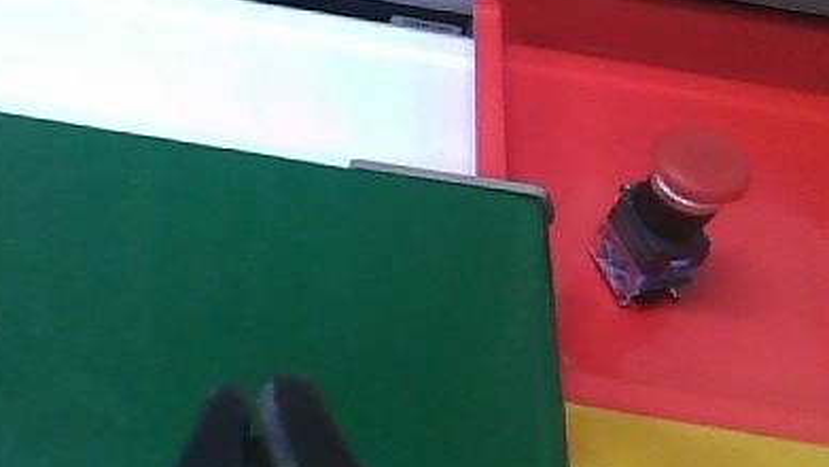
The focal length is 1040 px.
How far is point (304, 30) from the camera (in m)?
0.541
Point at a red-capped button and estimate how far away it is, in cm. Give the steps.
Pixel: (702, 166)
Edge pixels: (656, 167), (749, 167)
Span in the image = 749 - 656 = 93 px
Actual span ≈ 3.4 cm
Depth = focal length · actual span / span in the image = 1040 · 3.4 / 93 = 38.0 cm
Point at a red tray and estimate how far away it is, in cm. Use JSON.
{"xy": [800, 340], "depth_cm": 43.4}
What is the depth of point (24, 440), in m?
0.304
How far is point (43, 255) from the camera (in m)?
0.347
